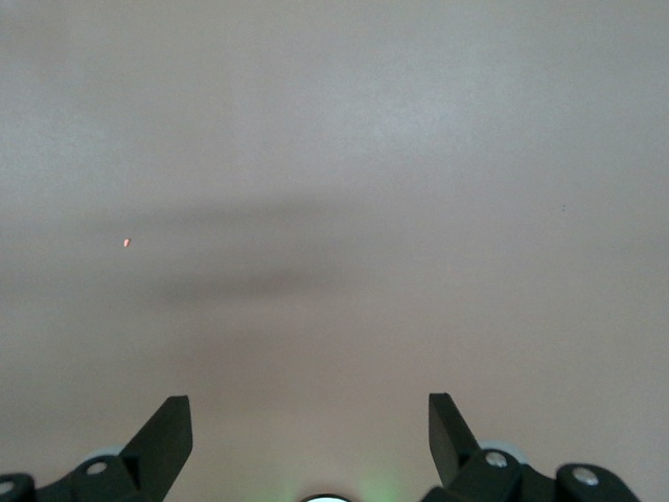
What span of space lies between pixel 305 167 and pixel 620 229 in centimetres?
47.6

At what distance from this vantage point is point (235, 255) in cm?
61.5

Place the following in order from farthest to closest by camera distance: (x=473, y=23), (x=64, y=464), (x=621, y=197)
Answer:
(x=64, y=464), (x=621, y=197), (x=473, y=23)

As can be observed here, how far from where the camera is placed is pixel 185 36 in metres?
0.546

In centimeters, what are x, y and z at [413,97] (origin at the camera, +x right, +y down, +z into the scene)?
(10.6, -21.5, 56.0)

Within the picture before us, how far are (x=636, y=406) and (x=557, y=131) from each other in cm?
47.4

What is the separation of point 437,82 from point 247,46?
265mm

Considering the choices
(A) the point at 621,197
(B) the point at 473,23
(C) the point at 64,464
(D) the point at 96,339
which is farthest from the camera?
(C) the point at 64,464

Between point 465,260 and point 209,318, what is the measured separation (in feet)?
1.338

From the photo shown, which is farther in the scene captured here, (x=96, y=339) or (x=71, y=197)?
(x=96, y=339)

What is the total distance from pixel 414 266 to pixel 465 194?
130 mm

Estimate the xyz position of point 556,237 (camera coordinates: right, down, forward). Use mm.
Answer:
(328, -22, 602)

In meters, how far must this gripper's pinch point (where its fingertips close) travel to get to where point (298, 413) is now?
0.555

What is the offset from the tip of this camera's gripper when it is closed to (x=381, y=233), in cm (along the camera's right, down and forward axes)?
(7.6, -8.8, 44.1)

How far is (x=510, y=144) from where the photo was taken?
1.877 ft

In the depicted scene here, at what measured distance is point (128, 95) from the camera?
564mm

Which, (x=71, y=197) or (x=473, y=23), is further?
(x=71, y=197)

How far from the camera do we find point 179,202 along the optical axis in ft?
1.962

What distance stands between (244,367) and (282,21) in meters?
0.517

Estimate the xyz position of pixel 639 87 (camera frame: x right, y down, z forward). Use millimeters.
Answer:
(416, -228, 552)

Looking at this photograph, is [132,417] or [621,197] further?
[132,417]

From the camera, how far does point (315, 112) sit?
1.858 feet

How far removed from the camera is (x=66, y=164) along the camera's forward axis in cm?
58.7

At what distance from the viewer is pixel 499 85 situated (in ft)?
1.819

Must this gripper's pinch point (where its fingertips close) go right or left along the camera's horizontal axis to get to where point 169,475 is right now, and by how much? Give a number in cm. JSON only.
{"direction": "left", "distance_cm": 4.3}

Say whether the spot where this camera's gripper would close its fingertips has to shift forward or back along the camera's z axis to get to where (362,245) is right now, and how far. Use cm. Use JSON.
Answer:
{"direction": "forward", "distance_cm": 44.5}

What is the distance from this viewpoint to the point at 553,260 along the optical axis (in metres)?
0.610
